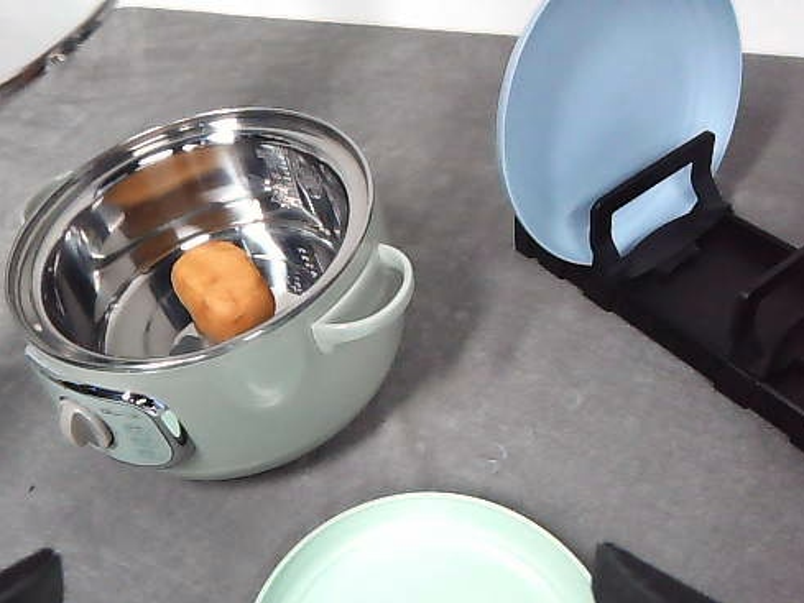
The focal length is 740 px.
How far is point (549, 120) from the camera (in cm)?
48.9
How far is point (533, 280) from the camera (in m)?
0.56
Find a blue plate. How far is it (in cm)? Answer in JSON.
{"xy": [612, 81], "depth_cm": 50.0}
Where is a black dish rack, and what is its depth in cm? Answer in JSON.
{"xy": [739, 303], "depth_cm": 42.5}
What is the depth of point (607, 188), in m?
0.53
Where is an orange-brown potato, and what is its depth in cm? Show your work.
Location: (217, 280)
Edges: (187, 308), (255, 268)
Size in pixels = sqrt((255 - 187)^2 + (308 - 268)^2) = 79 px
True size ≈ 5.3 cm
Distance = focal length * true size / size in pixels = 740 * 5.3 / 79 = 49.6 cm
